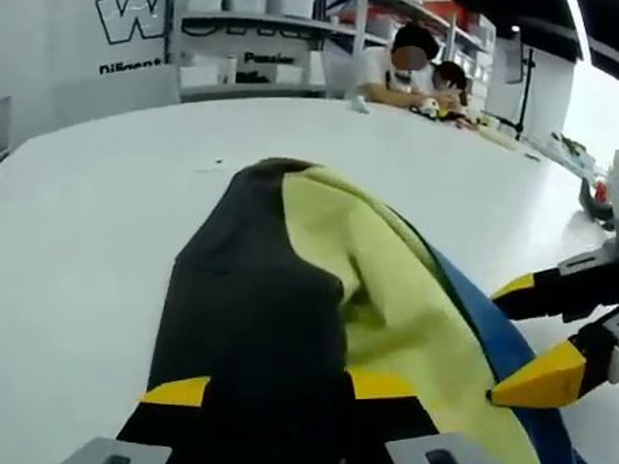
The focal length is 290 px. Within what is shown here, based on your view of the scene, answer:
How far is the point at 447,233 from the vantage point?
270 mm

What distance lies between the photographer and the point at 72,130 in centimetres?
54.1

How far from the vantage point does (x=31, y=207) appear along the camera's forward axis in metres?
0.222

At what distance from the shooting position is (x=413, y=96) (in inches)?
45.64

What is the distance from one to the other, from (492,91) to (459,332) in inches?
195.63

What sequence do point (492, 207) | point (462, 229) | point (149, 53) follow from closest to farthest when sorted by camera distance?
1. point (462, 229)
2. point (492, 207)
3. point (149, 53)

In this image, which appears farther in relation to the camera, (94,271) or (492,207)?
(492,207)

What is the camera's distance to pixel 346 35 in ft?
7.344

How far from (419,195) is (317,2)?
2.991m

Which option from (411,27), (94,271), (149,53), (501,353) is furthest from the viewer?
(149,53)

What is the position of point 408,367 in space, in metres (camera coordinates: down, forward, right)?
(0.064, 0.122, 0.049)

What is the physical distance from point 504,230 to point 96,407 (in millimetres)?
416

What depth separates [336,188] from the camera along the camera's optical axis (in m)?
0.229

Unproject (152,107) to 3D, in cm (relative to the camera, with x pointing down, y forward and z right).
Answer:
(-43.6, 80.5, -51.9)

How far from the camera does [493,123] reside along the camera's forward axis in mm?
1506

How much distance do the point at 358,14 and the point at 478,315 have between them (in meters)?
2.630

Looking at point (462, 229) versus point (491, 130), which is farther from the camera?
point (491, 130)

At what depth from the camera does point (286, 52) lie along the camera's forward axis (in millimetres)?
2431

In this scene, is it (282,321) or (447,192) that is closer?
(282,321)

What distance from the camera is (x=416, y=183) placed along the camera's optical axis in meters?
0.375

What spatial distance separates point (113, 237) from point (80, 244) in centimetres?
3.2

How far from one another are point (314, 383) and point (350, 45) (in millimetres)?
3243

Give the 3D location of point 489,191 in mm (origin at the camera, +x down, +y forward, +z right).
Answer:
(-71, 415, 307)
